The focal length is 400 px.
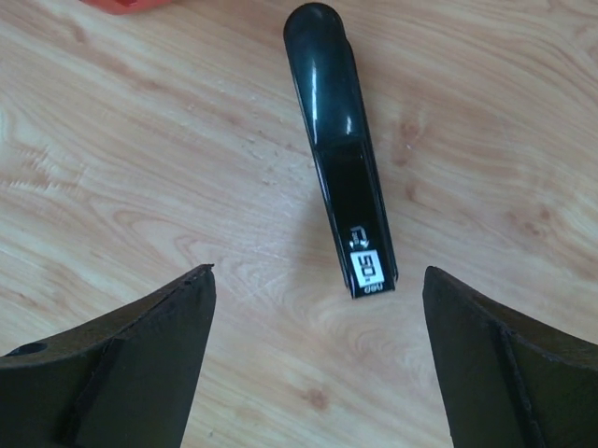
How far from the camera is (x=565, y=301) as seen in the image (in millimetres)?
226

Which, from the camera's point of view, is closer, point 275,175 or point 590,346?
point 590,346

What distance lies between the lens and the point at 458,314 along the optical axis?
109mm

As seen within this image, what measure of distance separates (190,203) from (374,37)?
14.7 cm

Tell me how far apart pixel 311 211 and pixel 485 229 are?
0.103 m

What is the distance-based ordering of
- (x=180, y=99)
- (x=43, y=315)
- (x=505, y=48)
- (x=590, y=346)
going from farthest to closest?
(x=43, y=315), (x=180, y=99), (x=505, y=48), (x=590, y=346)

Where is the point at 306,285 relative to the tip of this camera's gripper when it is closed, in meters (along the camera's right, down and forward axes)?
(-0.002, 0.019, 0.099)

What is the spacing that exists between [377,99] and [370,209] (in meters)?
0.074

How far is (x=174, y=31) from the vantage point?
0.808 ft

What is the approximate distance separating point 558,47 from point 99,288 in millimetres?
312

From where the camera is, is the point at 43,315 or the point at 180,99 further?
the point at 43,315

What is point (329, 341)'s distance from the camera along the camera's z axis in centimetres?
24.9

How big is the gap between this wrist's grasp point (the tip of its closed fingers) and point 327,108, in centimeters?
8.5

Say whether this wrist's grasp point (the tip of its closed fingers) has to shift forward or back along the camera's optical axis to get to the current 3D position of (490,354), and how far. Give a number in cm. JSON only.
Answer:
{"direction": "back", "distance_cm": 6.0}

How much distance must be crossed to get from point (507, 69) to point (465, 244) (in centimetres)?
10.2

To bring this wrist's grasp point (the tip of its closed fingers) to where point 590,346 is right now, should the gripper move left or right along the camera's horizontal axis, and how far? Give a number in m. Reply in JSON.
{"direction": "right", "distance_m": 0.053}

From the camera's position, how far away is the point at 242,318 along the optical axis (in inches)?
10.08

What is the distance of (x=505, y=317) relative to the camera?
94mm

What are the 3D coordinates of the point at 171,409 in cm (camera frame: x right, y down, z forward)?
(-3.4, 5.0, 10.9)

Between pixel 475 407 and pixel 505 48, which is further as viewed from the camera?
pixel 505 48

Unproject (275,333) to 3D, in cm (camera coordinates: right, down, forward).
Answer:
(-1.5, 6.9, 25.4)

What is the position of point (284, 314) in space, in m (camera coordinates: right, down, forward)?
(-0.009, 0.056, 0.252)

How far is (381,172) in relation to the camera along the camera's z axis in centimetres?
23.6

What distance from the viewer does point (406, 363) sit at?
24.3cm

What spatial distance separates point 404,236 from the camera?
0.237 meters

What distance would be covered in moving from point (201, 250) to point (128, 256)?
0.049m

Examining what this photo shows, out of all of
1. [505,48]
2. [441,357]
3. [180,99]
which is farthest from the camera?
[180,99]
